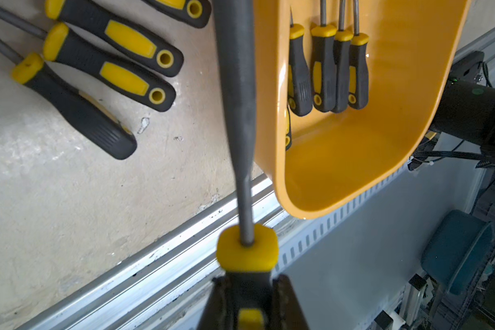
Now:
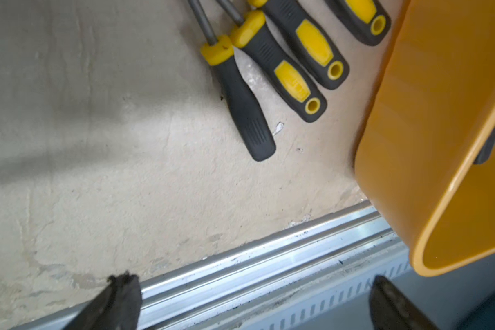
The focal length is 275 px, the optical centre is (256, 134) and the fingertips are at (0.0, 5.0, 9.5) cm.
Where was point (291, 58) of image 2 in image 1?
[119, 57]
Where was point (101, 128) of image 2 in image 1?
out of view
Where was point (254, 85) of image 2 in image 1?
[97, 90]
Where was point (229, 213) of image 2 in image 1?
[126, 214]
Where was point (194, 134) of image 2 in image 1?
[49, 150]
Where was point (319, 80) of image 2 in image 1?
[157, 71]
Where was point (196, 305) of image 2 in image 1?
[129, 308]
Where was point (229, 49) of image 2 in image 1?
[34, 64]
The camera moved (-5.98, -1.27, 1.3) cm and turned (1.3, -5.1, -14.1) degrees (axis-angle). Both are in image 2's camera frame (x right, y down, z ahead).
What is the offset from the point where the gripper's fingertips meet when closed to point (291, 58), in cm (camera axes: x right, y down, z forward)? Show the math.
Same point in image 1: (119, 57)
Lens distortion: small
Without the rotation = (119, 57) rotated by (-1.3, 5.1, 14.1) degrees = (170, 39)
Disparity in x = 170 − 291 = -121 px
Pixels from centre = 170 − 256 = -86 px
Depth = (focal length × move right − pixels from centre × move ahead) ÷ disparity = (275 × (-5.98) − (-86) × 1.3) ÷ (-121) = (-1644.5 − (-111.8)) ÷ (-121) = -1532.7 ÷ (-121) = 12.7 cm
Right of the camera ≈ 1.6 cm
Down from the camera ≈ -3.3 cm
Offset = (right, down, depth) − fingertips = (1.6, -3.3, 12.7) − (0.0, 5.0, 9.5) = (1.6, -8.3, 3.2) cm
Would closing now pinch that exact spot? no
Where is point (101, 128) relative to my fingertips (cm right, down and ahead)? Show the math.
Same point in image 1: out of view, so can't triangulate
Depth by eye ≈ 11.5 cm
Right of the camera = (x − centre x) × depth ÷ focal length = (101 − 256) × 11.5 ÷ 275 = -6.5 cm
Down from the camera = (y − centre y) × depth ÷ focal length = (128 − 134) × 11.5 ÷ 275 = -0.3 cm
Offset = (right, down, depth) − fingertips = (-6.5, -0.3, 11.5) − (0.0, 5.0, 9.5) = (-6.5, -5.3, 2.0) cm
Would closing now pinch that exact spot? no
